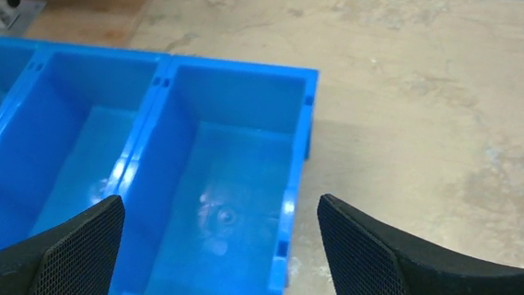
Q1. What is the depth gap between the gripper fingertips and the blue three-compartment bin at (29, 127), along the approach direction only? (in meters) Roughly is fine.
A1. 0.22 m

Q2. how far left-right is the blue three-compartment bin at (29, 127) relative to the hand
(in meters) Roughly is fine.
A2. 0.21 m to the left

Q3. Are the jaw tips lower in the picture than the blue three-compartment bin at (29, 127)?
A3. yes

